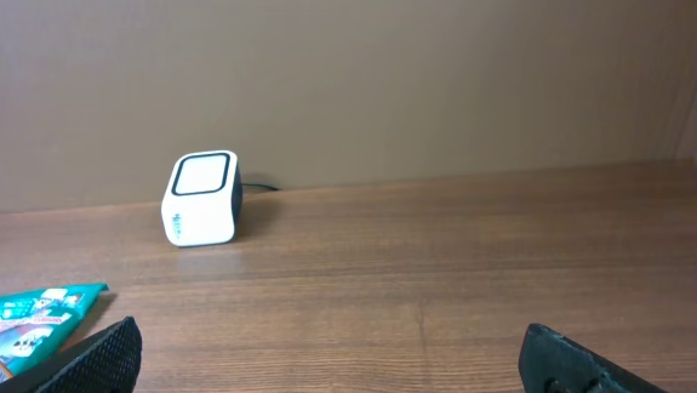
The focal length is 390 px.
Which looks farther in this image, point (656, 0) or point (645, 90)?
point (645, 90)

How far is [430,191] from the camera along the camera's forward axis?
23.53 inches

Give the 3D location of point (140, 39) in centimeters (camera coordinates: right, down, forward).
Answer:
(-29.0, -21.8, 53.1)

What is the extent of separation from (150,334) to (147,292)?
7.0 centimetres

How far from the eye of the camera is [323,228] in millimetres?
520

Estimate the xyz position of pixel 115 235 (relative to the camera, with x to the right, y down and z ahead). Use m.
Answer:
(-0.329, 0.056, 0.539)

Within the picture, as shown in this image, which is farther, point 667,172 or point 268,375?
point 667,172

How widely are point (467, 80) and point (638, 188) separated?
27.9 cm

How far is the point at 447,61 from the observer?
0.561 meters

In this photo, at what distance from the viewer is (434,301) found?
379mm

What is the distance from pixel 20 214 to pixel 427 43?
711mm

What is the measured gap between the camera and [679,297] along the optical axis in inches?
14.31

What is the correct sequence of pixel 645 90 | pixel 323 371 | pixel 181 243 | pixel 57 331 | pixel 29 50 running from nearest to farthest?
pixel 323 371 < pixel 57 331 < pixel 181 243 < pixel 29 50 < pixel 645 90

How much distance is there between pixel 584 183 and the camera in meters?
0.583

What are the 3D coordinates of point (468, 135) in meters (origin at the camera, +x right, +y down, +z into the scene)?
(0.183, -0.094, 0.611)

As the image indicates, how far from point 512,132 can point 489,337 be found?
0.376 meters

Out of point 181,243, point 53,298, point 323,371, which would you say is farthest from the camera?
point 181,243

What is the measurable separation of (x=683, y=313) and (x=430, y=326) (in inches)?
8.39

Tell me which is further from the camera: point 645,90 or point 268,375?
point 645,90

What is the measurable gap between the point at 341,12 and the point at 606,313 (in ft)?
1.497

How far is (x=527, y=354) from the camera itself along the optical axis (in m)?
0.094

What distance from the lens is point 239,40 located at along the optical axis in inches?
21.19

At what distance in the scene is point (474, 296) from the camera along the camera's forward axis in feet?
1.250
